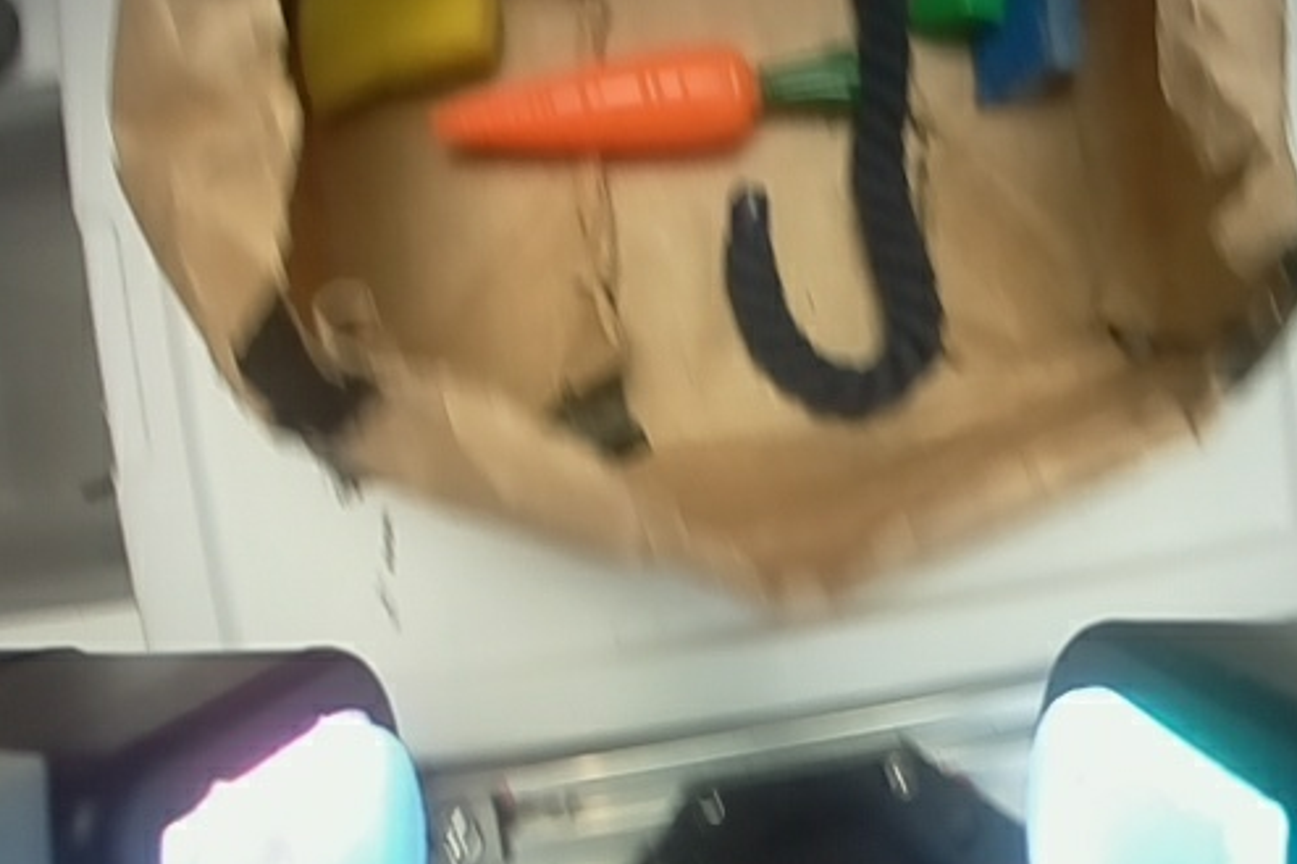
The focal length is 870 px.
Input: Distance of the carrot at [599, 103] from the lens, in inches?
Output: ~9.8in
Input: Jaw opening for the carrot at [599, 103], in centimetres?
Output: ~2.7cm
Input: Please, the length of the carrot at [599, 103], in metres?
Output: ~0.095m
